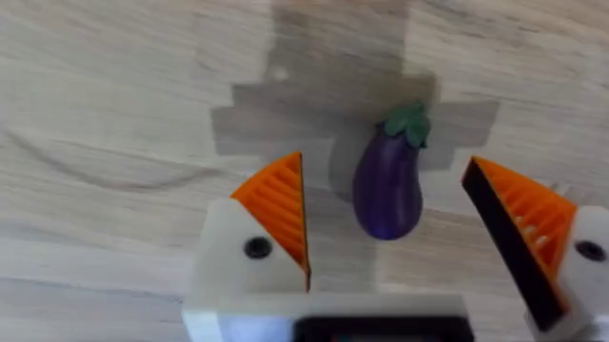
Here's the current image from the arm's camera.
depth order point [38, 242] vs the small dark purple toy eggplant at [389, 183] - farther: point [38, 242]
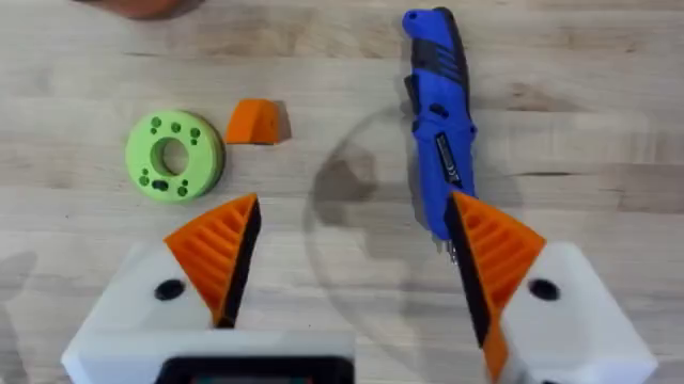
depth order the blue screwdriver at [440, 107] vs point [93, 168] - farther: point [93, 168]
